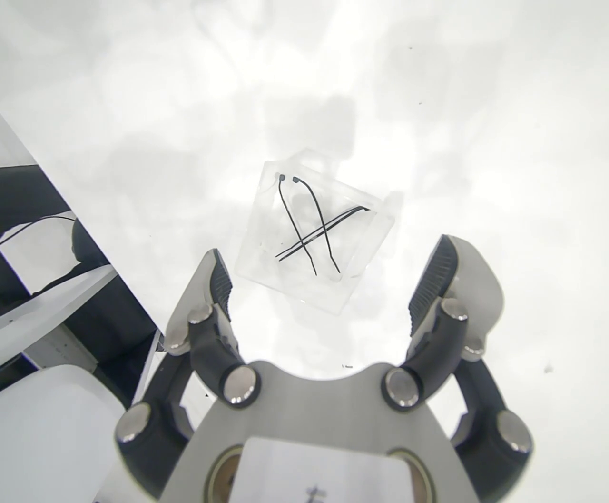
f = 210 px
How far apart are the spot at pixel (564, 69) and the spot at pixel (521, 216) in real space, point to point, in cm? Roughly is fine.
10
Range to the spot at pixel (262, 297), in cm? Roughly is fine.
23
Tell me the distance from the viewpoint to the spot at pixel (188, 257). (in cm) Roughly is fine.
22
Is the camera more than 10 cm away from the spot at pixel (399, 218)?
Yes.
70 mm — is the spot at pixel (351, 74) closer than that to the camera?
No.
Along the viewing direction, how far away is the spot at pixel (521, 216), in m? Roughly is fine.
0.17
